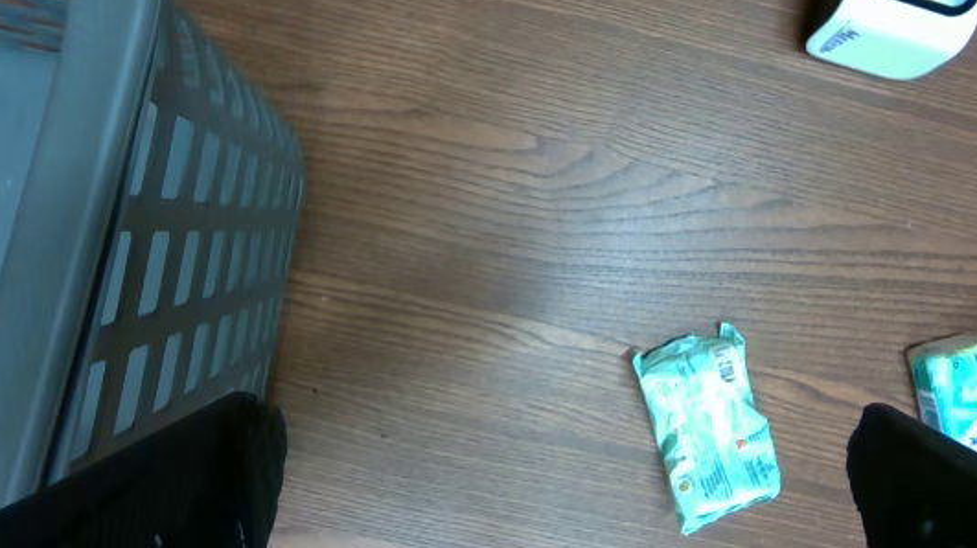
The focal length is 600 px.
Q: The packet at (711, 427) — how wide is it in reality?
A: 2.6 in
Q: Depth of the packet at (711, 427) from the viewer?
A: 15.2 in
Q: From this vantage point, how far off is the grey slatted basket?
A: 5.5 in
